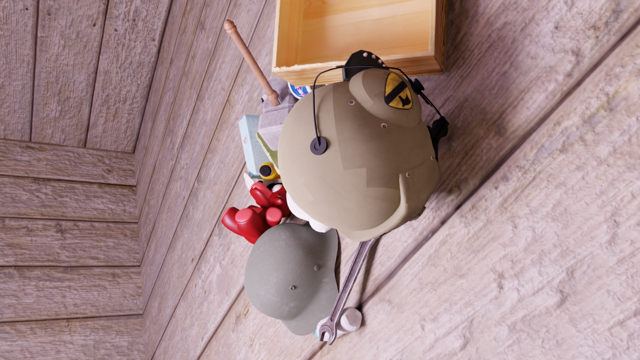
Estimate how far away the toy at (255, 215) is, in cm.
109.3
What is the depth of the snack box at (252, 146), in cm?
125.0
